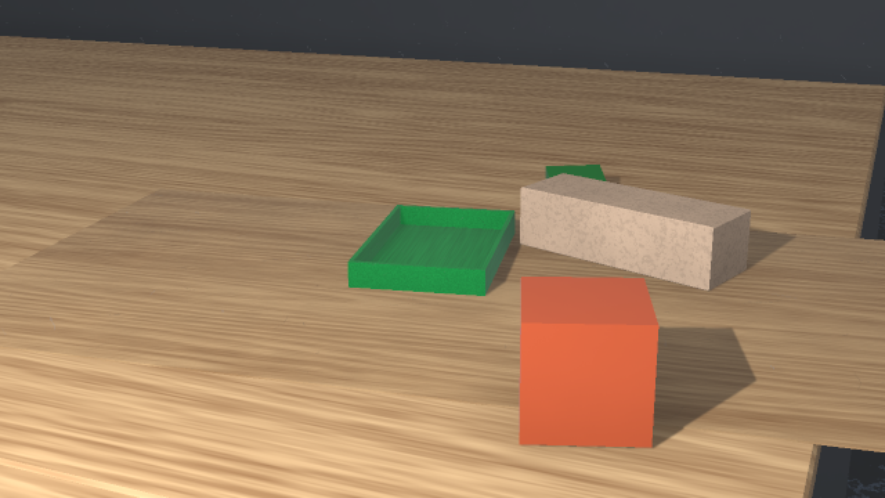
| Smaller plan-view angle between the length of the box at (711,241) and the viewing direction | 49° |
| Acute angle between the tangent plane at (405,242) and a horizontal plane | 0° |
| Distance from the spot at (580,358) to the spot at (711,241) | 22.4 centimeters |
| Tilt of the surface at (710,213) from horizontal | 0° |
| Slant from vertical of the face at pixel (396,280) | 0° |
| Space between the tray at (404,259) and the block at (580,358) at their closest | 13.1 centimeters |
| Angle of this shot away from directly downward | 71° |
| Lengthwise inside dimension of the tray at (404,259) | 12.5 centimeters |
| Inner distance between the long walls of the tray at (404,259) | 8.3 centimeters |
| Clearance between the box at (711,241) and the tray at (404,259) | 0.7 centimeters |
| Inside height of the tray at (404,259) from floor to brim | 1.4 centimeters |
